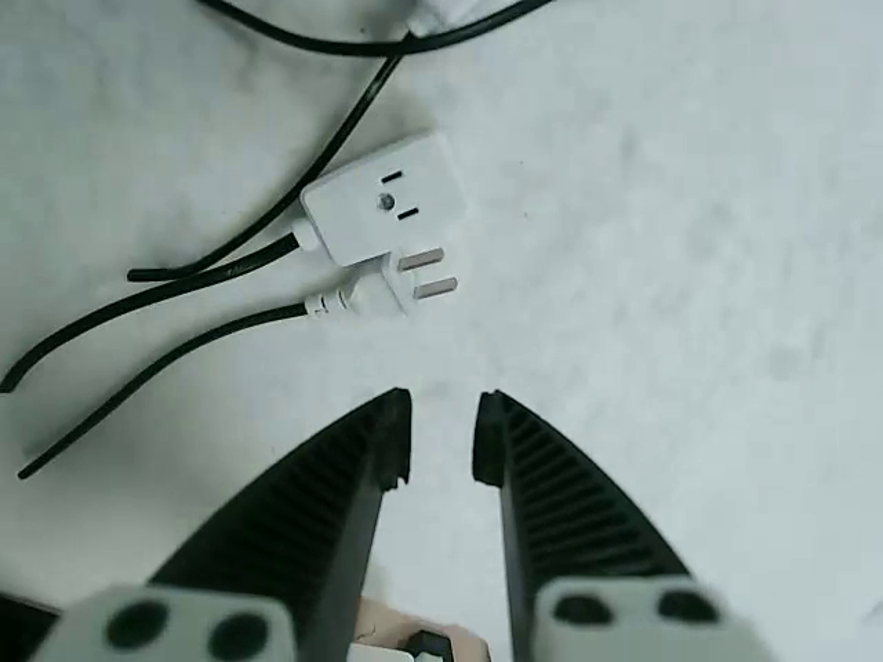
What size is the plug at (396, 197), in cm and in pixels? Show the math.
True size ≈ 5.5 cm
Endpoints: (296, 238), (456, 174)
Size in pixels = √((456 − 296)² + (238 − 174)²) = 172 px
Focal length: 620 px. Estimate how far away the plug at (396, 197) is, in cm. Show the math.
Depth = focal length × true size / size in pixels = 620 × 5.5 / 172 = 19.8 cm
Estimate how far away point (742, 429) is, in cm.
24.2
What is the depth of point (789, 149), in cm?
20.8
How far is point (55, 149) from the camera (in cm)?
20.5
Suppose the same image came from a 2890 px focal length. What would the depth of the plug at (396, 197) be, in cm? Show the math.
Depth = focal length × true size / size in pixels = 2890 × 5.5 / 172 = 92.4 cm
